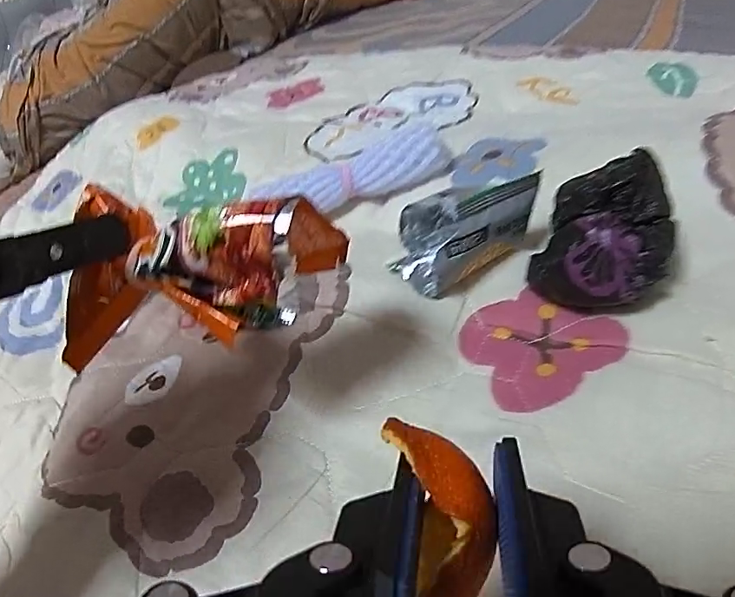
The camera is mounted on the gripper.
Query: How far from the camera would you say the spot at pixel x=548, y=334 is, in millimetres? Leave out the unit.
Result: 248
Query: Along the viewing direction, how far away is the spot at pixel x=503, y=29, in millimetres? Leave out the unit.
Result: 854
Query: Who is nearer to the camera, the spot at pixel x=631, y=546 or the spot at pixel x=692, y=295?
Result: spot at pixel x=631, y=546
Query: The spot at pixel x=170, y=309 vs the spot at pixel x=585, y=406, which is nearer the lens?
Result: spot at pixel x=585, y=406
